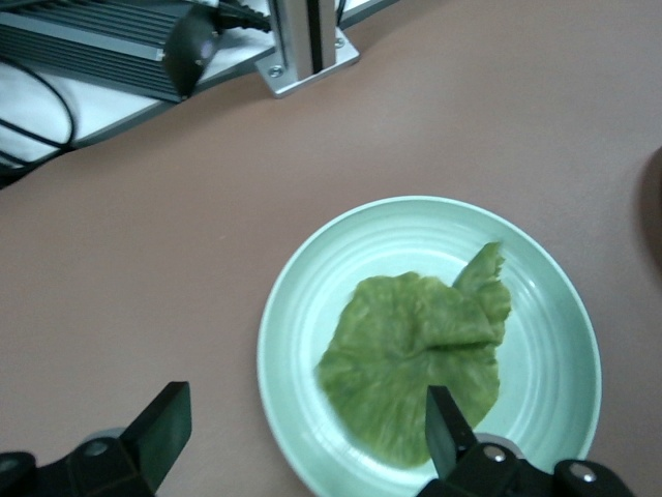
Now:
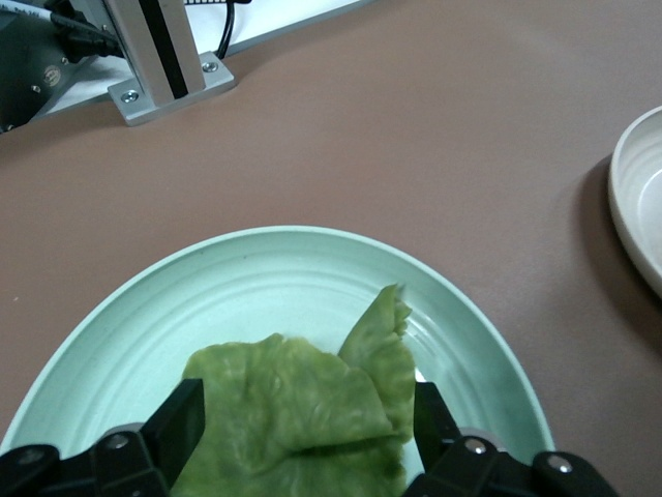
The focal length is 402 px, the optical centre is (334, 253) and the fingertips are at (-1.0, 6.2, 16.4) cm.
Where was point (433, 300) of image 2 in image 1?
[520, 252]
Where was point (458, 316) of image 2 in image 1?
[538, 264]
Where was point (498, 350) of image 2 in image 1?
[566, 290]
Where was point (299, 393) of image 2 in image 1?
[435, 312]
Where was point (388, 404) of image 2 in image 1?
[490, 321]
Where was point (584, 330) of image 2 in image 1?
[630, 280]
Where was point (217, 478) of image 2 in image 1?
[381, 359]
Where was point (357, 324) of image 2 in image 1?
[466, 267]
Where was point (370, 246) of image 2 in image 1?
[479, 213]
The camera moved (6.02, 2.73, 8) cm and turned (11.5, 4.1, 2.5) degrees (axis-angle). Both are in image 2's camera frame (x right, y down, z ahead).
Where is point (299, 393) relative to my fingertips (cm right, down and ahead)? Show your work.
In image 1: (435, 312)
Lens distortion: small
With the camera's turn undone = (435, 312) rotated by (-11.5, -4.1, -2.5) degrees = (413, 392)
Parallax in x = 413 - 299 = 114 px
Pixels from centre = 413 - 334 = 79 px
Depth = (focal length * move right - pixels from centre * move ahead) / parallax = (402 * 6.02 - 79 * 8) / 114 = (2420.04 - 632) / 114 = 1788.04 / 114 = 15.7 cm
Right of the camera = (x - centre x) * depth / focal length = (299 - 334) * 15.7 / 402 = -1.4 cm
Down from the camera = (y - centre y) * depth / focal length = (393 - 253) * 15.7 / 402 = 5.5 cm
From the fingertips = (right, down, depth) - fingertips = (-1.4, 5.5, 15.7) - (-1.0, 6.2, 16.4) = (-0.4, -0.7, -0.7) cm
Between the fingers? yes
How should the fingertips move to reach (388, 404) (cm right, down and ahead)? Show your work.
In image 1: (490, 321)
Lens distortion: small
With the camera's turn undone = (490, 321) rotated by (-11.5, -4.1, -2.5) degrees = (470, 399)
Parallax in x = 470 - 388 = 82 px
Pixels from centre = 470 - 334 = 136 px
Depth = (focal length * move right - pixels from centre * move ahead) / parallax = (402 * 6.02 - 136 * 8) / 82 = (2420.04 - 1088) / 82 = 1332.04 / 82 = 16.2 cm
Right of the camera = (x - centre x) * depth / focal length = (388 - 334) * 16.2 / 402 = 2.2 cm
Down from the camera = (y - centre y) * depth / focal length = (404 - 253) * 16.2 / 402 = 6.1 cm
From the fingertips = (right, down, depth) - fingertips = (2.2, 6.1, 16.2) - (-1.0, 6.2, 16.4) = (3.2, -0.1, -0.2) cm
Between the fingers? maybe
